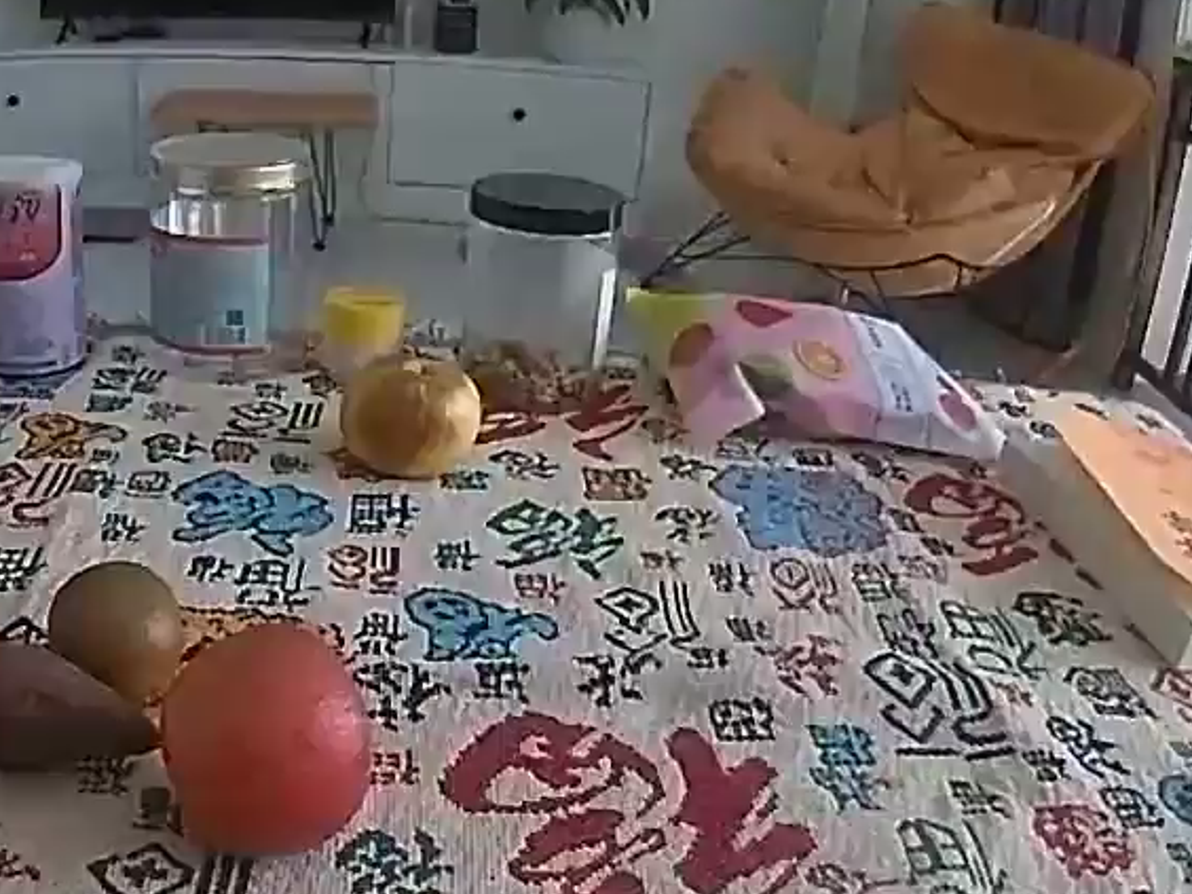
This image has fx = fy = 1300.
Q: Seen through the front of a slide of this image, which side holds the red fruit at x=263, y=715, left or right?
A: Left
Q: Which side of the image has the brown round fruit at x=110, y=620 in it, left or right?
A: Left
